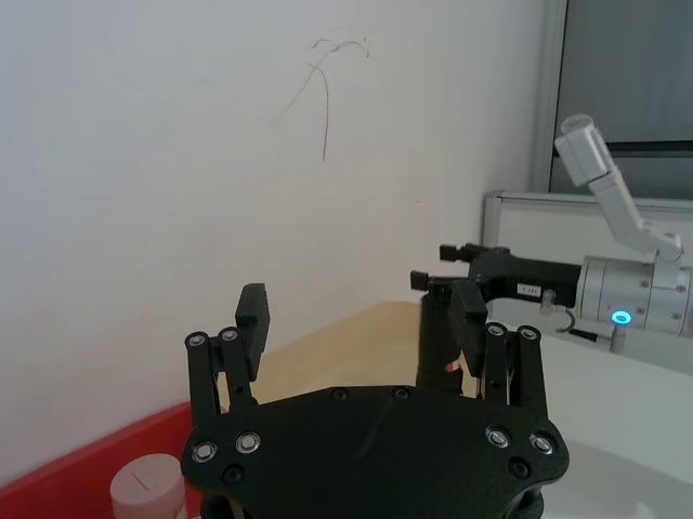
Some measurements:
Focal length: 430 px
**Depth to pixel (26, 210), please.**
About 31.7 cm

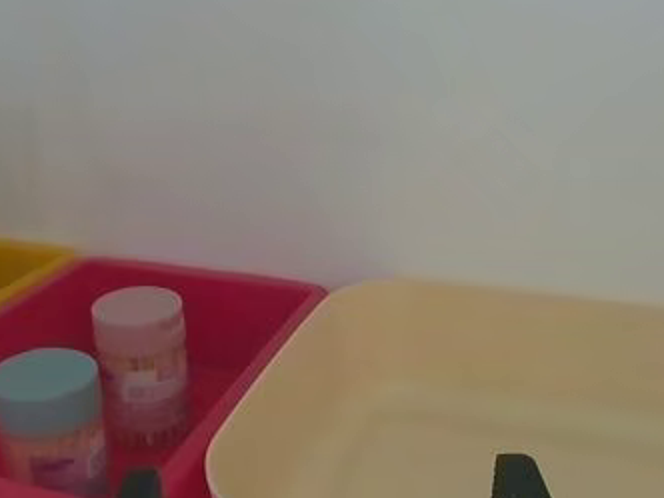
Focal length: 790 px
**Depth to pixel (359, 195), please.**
About 48.1 cm

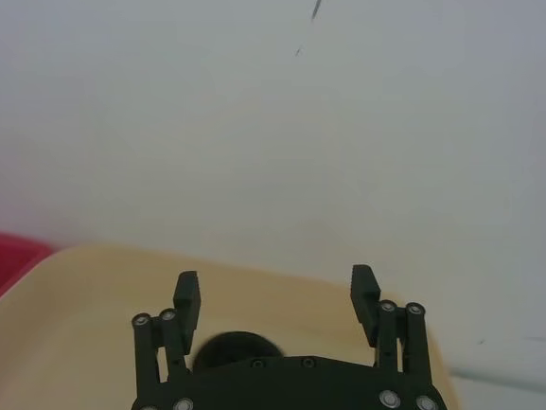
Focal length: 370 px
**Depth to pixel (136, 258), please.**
About 36.1 cm

